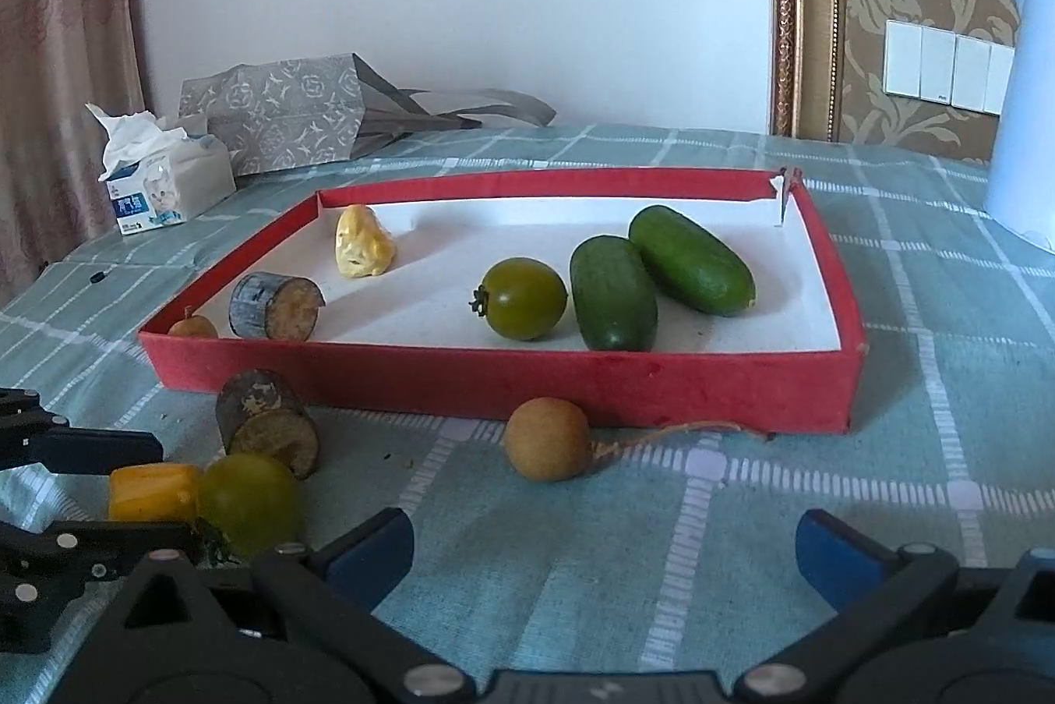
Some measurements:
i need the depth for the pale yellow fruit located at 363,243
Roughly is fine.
30 cm
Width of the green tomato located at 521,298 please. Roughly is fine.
4 cm
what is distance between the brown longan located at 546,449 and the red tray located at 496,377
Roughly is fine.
3 cm
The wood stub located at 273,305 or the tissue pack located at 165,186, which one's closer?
the wood stub
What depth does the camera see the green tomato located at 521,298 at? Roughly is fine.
23 cm
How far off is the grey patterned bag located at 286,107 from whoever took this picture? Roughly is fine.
52 cm
